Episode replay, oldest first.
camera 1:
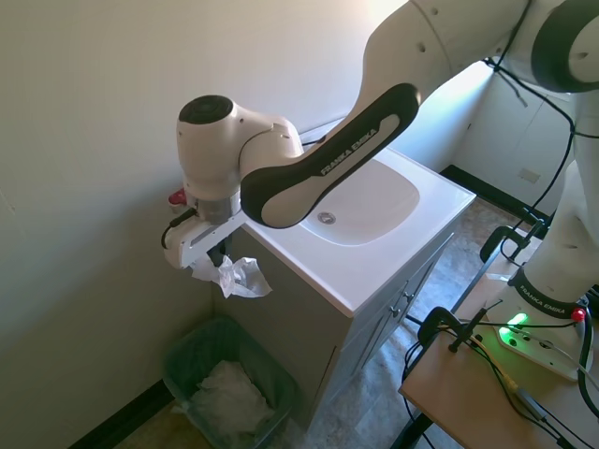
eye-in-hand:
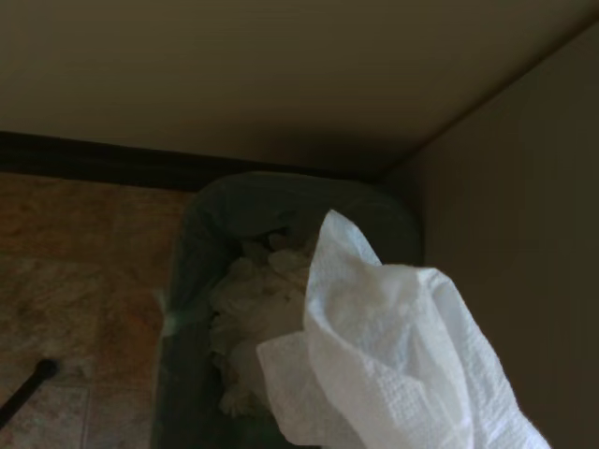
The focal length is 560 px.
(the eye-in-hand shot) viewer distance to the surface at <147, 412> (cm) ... 111.0
